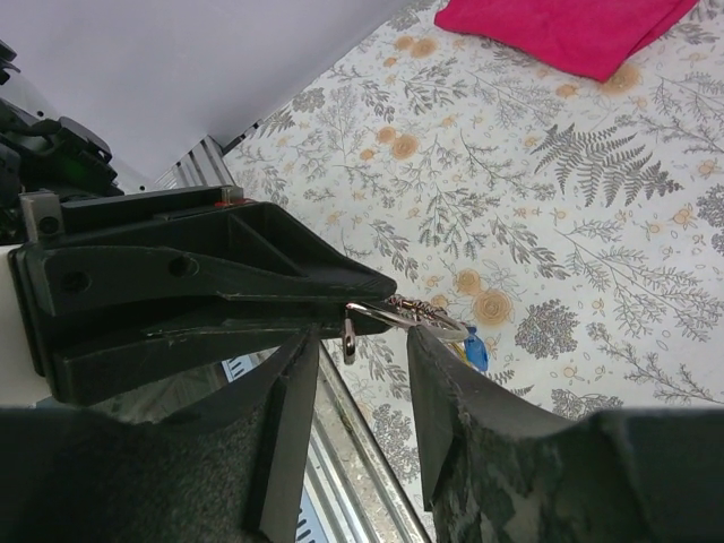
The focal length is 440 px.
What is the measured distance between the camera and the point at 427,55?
655mm

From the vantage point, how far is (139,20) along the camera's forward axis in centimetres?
62.5

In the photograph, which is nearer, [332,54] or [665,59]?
[665,59]

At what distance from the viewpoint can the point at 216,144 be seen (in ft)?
2.629

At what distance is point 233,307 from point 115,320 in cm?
4.3

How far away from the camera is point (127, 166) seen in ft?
2.532

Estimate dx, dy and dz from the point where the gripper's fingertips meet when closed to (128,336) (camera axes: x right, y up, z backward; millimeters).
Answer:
(-86, -3, -12)

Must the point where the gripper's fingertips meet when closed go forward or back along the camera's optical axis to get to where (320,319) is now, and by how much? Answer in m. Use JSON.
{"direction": "forward", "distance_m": 0.027}

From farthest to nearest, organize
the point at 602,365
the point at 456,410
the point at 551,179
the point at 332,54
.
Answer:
the point at 332,54, the point at 551,179, the point at 602,365, the point at 456,410

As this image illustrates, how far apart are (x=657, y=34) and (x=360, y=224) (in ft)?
1.358

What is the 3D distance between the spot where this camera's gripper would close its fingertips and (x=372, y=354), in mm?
362

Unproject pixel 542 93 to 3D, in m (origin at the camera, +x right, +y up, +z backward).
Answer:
(0.220, 0.229, -0.548)

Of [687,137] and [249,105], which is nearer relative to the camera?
[687,137]

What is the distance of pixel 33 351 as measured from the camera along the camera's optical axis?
15.4cm

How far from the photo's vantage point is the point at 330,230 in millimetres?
599

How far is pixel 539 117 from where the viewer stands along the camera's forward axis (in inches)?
21.15

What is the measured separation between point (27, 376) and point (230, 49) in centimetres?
69.2

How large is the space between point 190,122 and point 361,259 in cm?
44.0

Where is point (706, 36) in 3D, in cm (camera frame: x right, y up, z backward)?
(38.1, 26.8, -49.1)

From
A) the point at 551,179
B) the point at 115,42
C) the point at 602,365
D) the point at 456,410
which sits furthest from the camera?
the point at 115,42

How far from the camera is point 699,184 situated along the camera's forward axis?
434 millimetres

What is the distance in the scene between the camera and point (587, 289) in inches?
17.26

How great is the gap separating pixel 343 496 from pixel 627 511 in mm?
478

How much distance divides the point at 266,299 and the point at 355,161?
49.3cm

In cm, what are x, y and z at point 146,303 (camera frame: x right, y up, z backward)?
(-8.6, -1.1, -17.2)

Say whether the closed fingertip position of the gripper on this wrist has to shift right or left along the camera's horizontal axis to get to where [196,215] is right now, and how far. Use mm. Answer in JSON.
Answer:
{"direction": "left", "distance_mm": 68}

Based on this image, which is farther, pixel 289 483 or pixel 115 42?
pixel 115 42
